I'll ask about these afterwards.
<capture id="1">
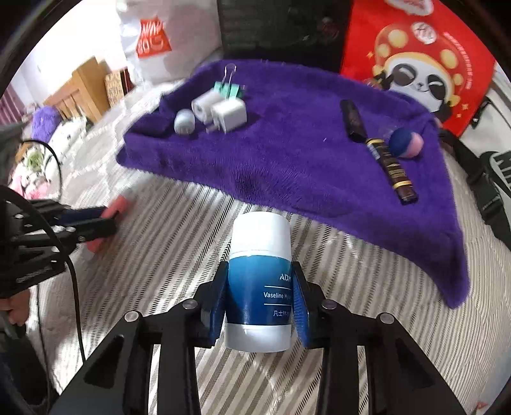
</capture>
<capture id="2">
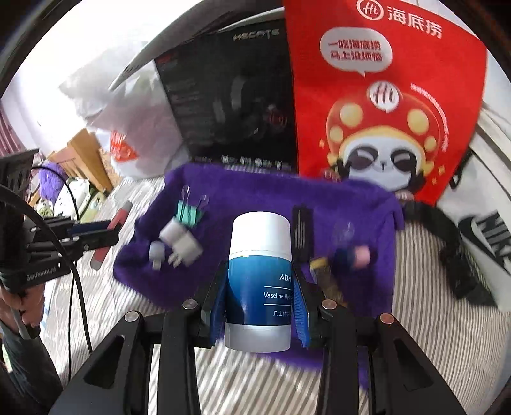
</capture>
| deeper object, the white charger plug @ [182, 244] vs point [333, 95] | white charger plug @ [182, 244] |
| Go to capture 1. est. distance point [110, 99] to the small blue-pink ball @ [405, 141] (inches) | 37 |
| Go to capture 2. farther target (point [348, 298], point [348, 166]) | point [348, 166] |
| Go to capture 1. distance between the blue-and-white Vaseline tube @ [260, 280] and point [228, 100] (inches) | 7 |
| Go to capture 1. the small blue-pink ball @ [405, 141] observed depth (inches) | 6 |
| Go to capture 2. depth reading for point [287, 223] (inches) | 4 |
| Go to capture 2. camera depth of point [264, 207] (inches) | 11 |
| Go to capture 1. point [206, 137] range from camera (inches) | 8 |
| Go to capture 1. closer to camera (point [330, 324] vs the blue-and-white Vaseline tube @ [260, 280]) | point [330, 324] |
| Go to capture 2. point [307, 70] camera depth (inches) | 6 |
